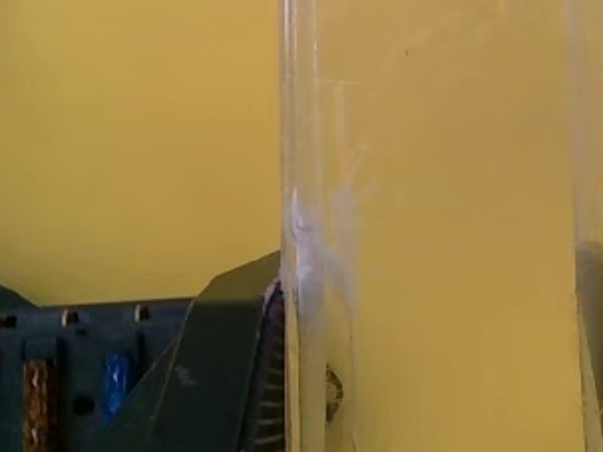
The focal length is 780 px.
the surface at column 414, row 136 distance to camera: 0.093 meters
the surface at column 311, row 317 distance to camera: 0.086 meters
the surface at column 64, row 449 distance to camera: 0.175 meters
